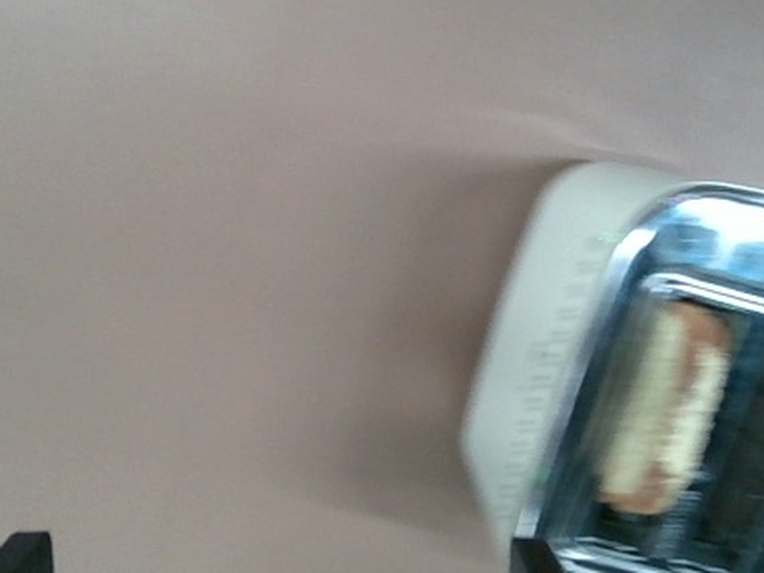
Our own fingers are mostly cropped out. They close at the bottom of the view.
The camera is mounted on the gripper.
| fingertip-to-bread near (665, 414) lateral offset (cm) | right 17 |
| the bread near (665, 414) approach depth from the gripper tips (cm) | 21 |
